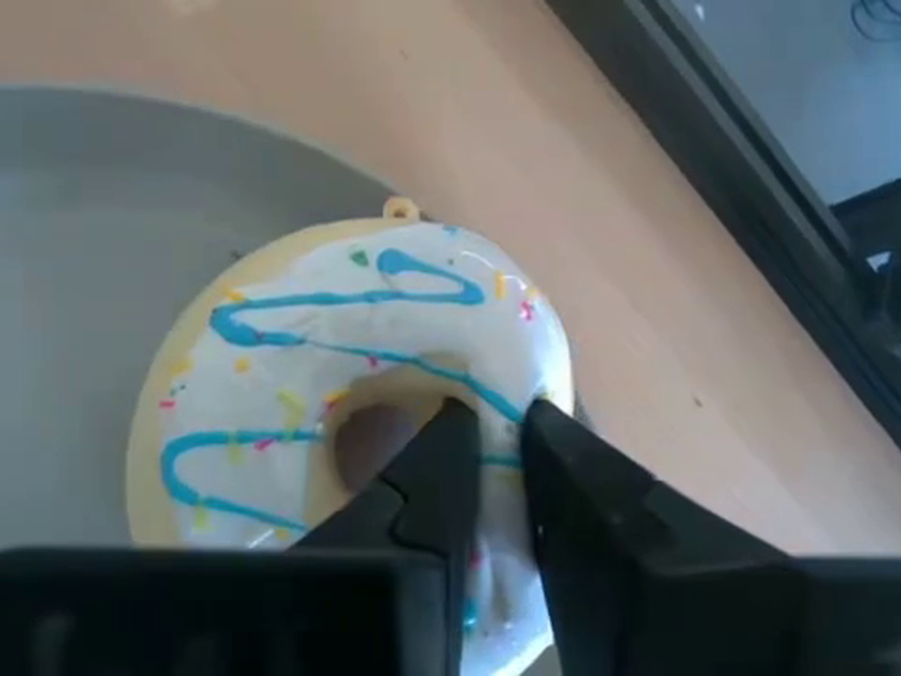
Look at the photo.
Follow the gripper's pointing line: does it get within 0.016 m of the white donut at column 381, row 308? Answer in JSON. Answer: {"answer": false}
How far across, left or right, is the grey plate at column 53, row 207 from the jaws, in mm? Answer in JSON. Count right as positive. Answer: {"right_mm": -84}
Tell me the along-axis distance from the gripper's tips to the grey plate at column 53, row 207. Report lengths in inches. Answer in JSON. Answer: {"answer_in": 0.7}
